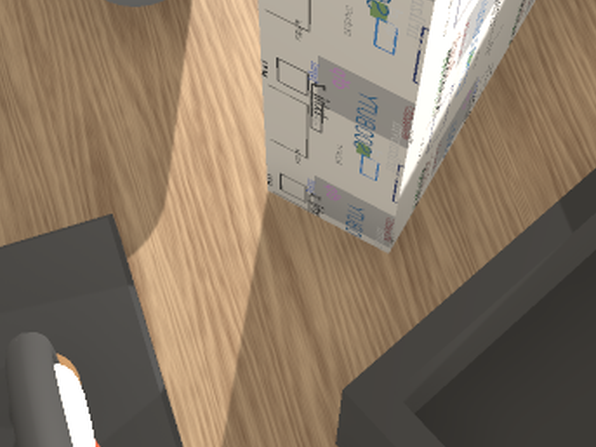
which is nearer, pixel [152, 378] or pixel [414, 96] -> pixel [414, 96]
Can you tell how far pixel [445, 120] is from the camera (cm)? No need to be exact. Number only. -> 46
Which one's nearer, pixel [395, 46] or pixel [504, 416]? -> pixel [395, 46]
How far into the scene is pixel [127, 300], counting from the camera (cm)? No need to be exact. Number only. -> 46
Give me the depth of pixel [393, 164]. [cm] No need to be exact. Number only. -> 42
